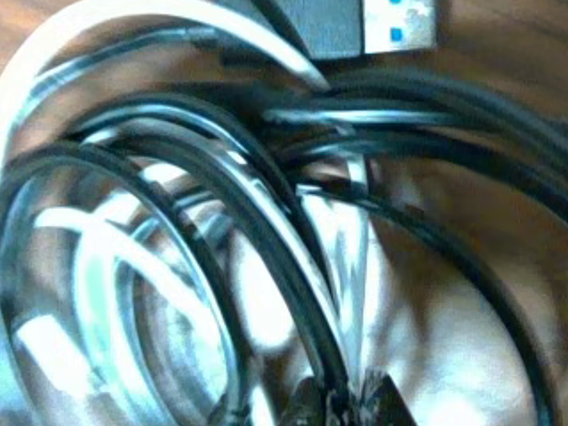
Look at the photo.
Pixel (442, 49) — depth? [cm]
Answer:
10.1cm
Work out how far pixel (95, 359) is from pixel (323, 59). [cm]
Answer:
8.2cm
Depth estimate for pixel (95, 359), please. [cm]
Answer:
13.2cm
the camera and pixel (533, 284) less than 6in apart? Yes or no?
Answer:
Yes
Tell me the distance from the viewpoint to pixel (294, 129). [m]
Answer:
0.108m
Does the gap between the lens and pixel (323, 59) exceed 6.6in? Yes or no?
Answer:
No
